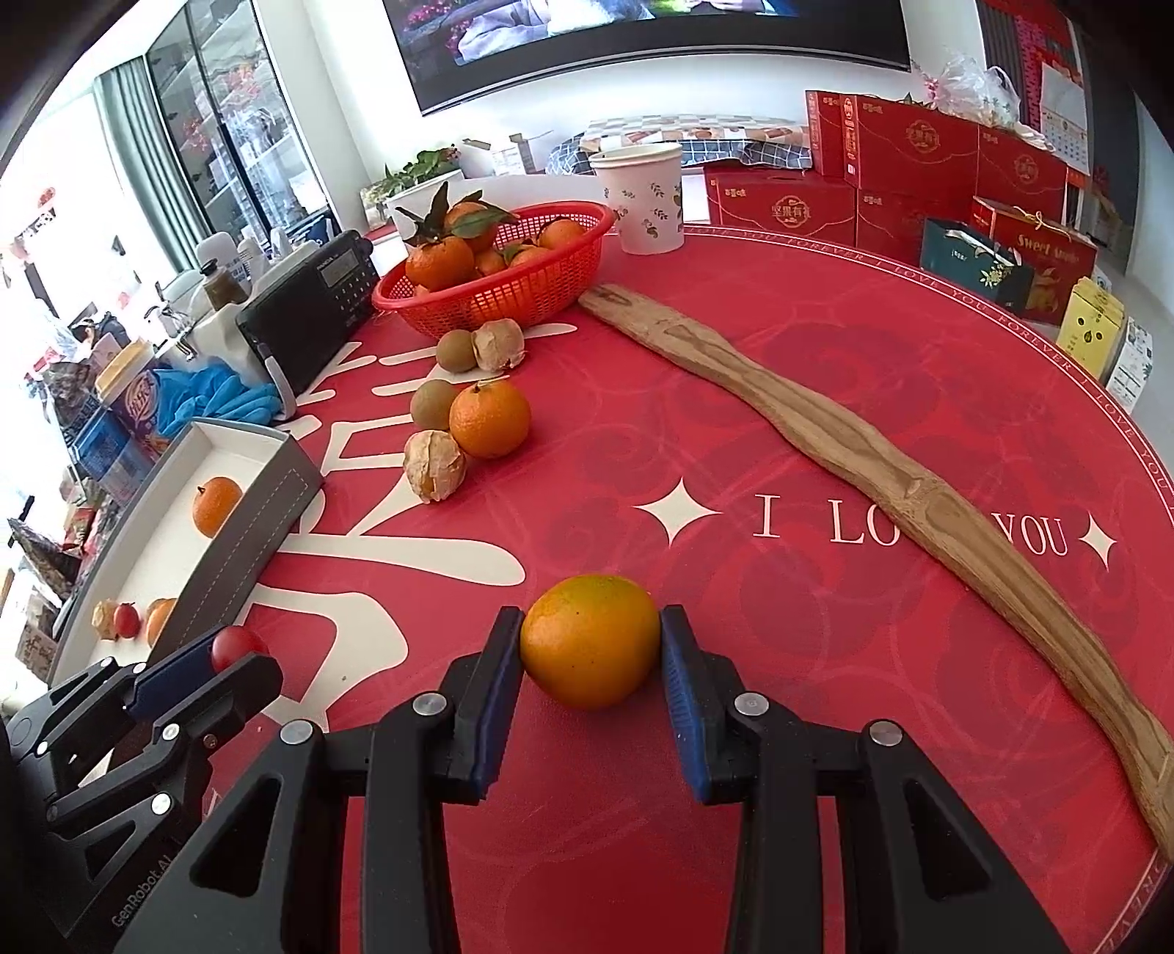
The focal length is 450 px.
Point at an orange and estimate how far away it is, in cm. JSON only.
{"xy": [593, 630], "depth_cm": 10.1}
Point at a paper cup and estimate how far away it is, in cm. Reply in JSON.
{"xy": [642, 177], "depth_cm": 25.8}
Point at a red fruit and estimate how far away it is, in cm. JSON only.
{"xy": [234, 643], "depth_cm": 11.5}
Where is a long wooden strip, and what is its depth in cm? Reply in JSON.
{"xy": [845, 445], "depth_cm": 14.8}
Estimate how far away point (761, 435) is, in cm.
17.1
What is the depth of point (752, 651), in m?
0.120
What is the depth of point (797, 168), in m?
1.008
